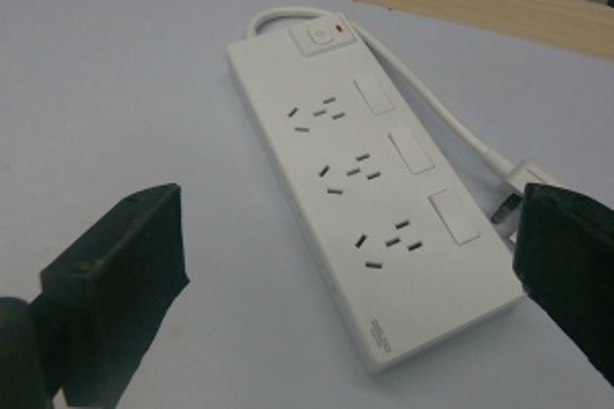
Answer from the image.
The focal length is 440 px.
Question: Should the camera pan right to bring the power strip to the centre of the shot?
a) yes
b) no
Answer: a) yes

Question: Scanning the photo from its left edge to its right, does the centre come after or before the power strip?
a) before
b) after
Answer: a) before

